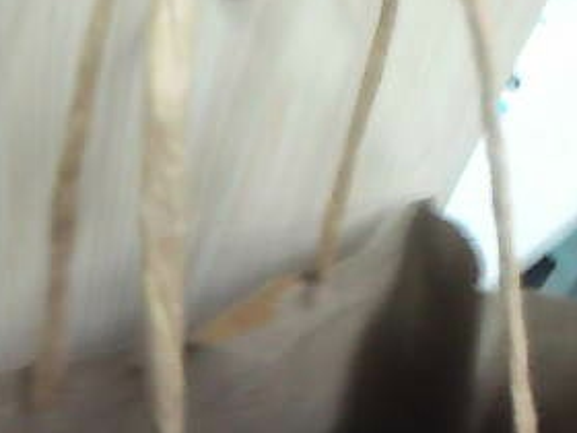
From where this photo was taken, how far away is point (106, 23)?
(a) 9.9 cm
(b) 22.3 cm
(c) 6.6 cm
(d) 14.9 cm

d

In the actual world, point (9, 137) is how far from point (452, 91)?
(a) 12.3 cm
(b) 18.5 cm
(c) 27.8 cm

a

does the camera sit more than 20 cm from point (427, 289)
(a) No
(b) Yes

b

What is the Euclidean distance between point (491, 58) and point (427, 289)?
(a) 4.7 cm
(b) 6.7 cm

b

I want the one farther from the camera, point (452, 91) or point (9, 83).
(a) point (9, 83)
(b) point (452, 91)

b

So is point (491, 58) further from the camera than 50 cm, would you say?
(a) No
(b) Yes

a

